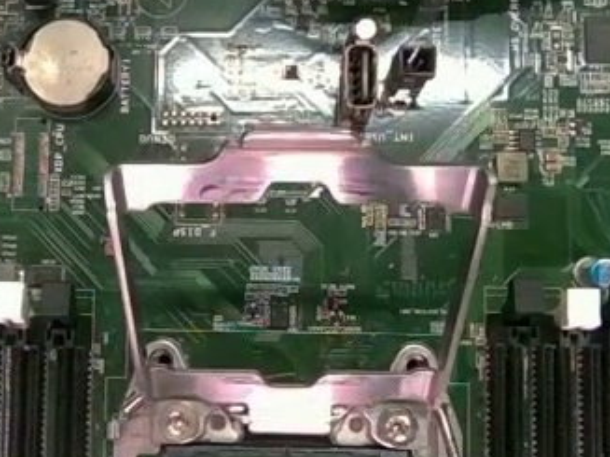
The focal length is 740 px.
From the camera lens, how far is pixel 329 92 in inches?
6.75

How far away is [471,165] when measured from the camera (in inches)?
6.71

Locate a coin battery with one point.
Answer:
(64, 64)

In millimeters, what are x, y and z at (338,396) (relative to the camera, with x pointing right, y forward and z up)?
(7, 158, -36)

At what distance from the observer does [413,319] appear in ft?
0.544

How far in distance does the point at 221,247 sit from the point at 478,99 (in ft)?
0.220

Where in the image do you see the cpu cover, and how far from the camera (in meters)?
[297,166], 0.162 meters

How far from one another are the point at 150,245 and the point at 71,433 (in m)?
0.045

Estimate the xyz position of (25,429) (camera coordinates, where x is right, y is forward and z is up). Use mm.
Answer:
(-61, 155, -44)

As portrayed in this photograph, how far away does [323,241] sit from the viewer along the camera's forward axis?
0.548ft

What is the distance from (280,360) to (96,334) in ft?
0.136

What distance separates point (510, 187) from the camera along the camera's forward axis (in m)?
0.171

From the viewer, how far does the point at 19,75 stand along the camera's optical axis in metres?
0.163

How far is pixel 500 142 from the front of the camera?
172 millimetres

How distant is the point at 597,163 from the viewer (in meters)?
0.173

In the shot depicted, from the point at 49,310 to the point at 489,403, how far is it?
96 mm
